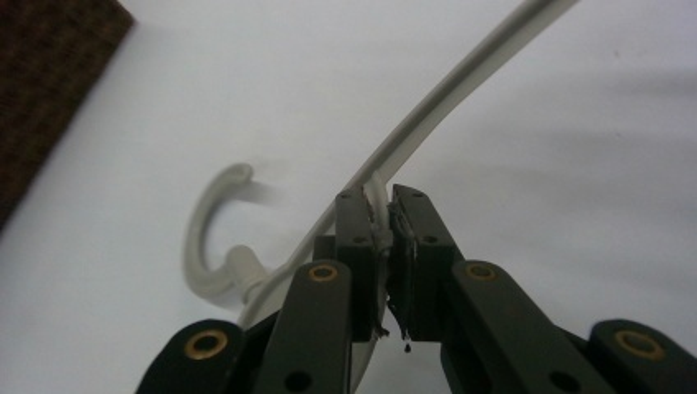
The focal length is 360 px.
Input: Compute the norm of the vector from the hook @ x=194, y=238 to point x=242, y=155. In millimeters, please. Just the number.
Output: 51
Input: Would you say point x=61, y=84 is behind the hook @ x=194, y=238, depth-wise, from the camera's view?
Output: yep
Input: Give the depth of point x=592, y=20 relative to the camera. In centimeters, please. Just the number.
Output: 15.8
